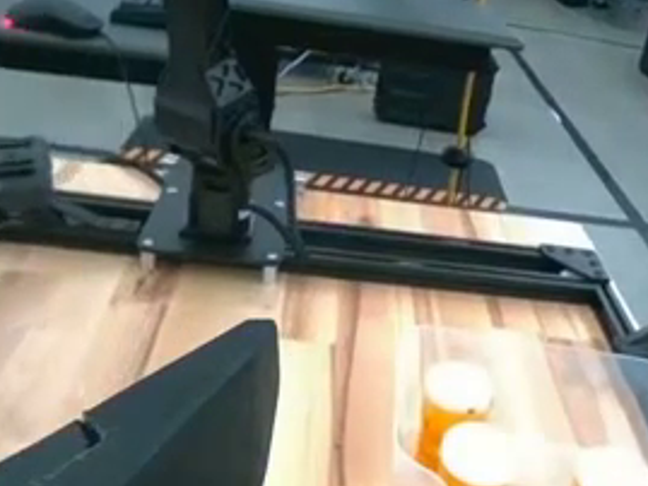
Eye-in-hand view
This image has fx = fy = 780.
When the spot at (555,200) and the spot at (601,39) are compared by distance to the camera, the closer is the spot at (555,200).
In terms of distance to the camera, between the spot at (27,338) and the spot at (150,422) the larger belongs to the spot at (27,338).
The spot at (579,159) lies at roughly 135.5 inches from the camera.
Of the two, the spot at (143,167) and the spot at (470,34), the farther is the spot at (470,34).
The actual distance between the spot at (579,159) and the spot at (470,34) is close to 100.3 inches.
